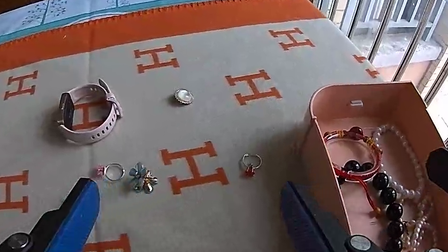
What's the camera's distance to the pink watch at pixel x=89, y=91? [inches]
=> Depth: 11.6 inches.
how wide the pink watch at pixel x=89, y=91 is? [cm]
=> Something like 6.1 centimetres.
